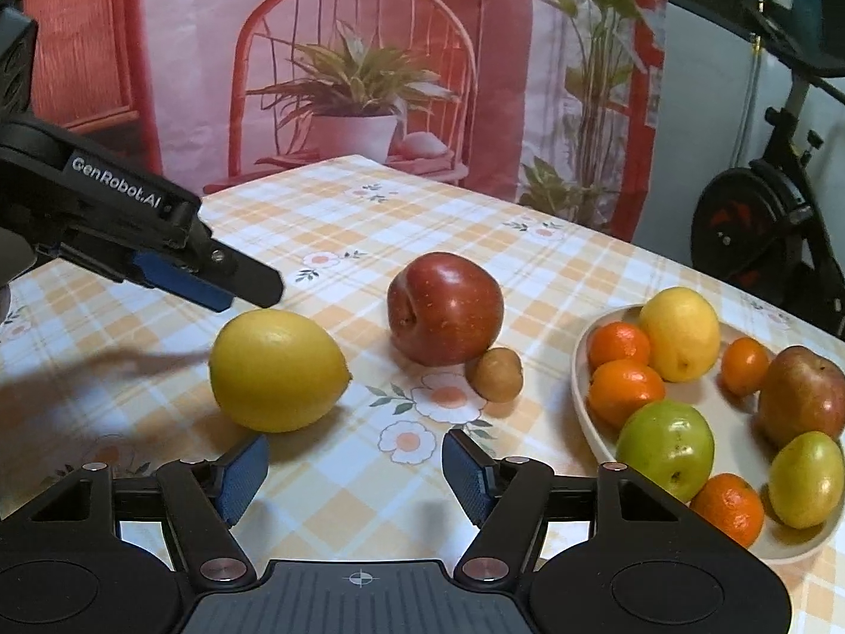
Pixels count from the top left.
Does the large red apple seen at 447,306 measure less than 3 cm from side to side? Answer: nope
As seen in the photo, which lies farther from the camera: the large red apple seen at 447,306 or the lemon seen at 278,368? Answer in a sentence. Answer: Of the two, the large red apple seen at 447,306 and the lemon seen at 278,368, the farther is the large red apple.
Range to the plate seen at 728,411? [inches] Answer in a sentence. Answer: The range from the camera to the plate seen at 728,411 is 7.6 in.
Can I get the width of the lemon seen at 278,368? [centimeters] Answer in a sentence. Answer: Side to side, the width of the lemon seen at 278,368 is about 5.9 cm.
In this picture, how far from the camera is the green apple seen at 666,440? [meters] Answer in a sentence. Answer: From the lens, the green apple seen at 666,440 is about 0.138 m away.
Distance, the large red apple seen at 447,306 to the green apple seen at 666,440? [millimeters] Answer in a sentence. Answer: The actual distance between the large red apple seen at 447,306 and the green apple seen at 666,440 is close to 118 mm.
